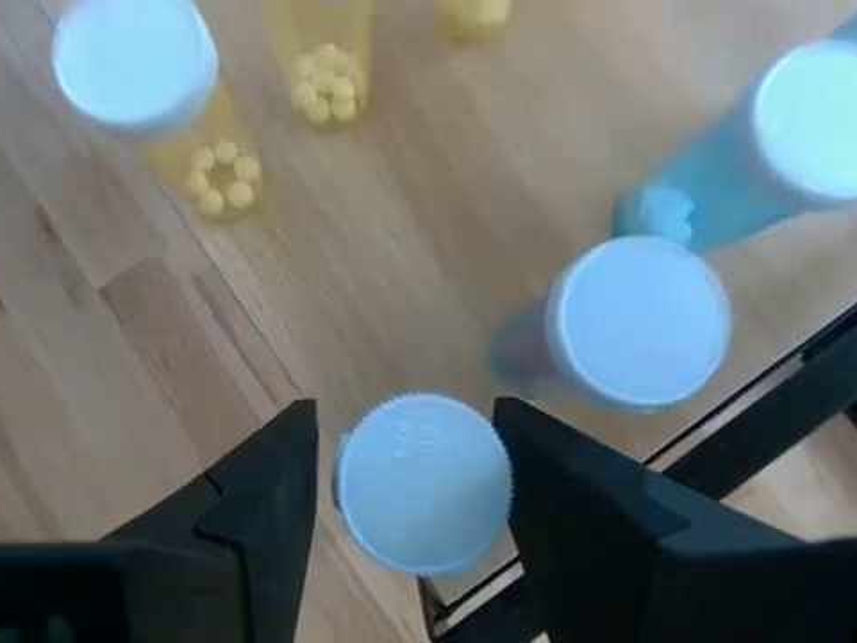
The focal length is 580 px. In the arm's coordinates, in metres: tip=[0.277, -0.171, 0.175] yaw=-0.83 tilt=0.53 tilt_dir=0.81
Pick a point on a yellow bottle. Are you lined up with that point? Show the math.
Yellow bottle: pixel (318, 27)
Spot straight below the gripper: (416, 421)
Offset right in the picture ≈ -0.023 m
Offset up in the picture ≈ 0.105 m
Picture right, in the arm's axes = (cos(yaw), sin(yaw)) = (cos(-0.83), sin(-0.83)) = (0.675, -0.738)
Picture up, in the arm's axes = (-sin(yaw), cos(yaw)) = (0.738, 0.675)
Move = offset right × picture right + offset up × picture up = -0.023 × (0.675, -0.738) + 0.105 × (0.738, 0.675) = (0.062, 0.088) m
Goal = tip + move = (0.277, -0.171) + (0.062, 0.088) = (0.339, -0.083) m
Length of the move = √(0.062² + 0.088²) = 0.108 m
Lined up (within 0.02 m)? 0.108 ≥ 0.02, so no
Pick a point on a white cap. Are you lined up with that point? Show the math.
White cap: pixel (136, 52)
Spot straight below the gripper: (416, 421)
Offset right in the picture ≈ -0.047 m
Offset up in the picture ≈ 0.060 m
Picture right, in the arm's axes = (cos(yaw), sin(yaw)) = (cos(-0.83), sin(-0.83)) = (0.675, -0.738)
Picture up, in the arm's axes = (-sin(yaw), cos(yaw)) = (0.738, 0.675)
Move = offset right × picture right + offset up × picture up = -0.047 × (0.675, -0.738) + 0.060 × (0.738, 0.675) = (0.013, 0.075) m
Goal = tip + move = (0.277, -0.171) + (0.013, 0.075) = (0.290, -0.096) m
Length of the move = √(0.013² + 0.075²) = 0.076 m
Lined up (within 0.02 m)? 0.076 ≥ 0.02, so no
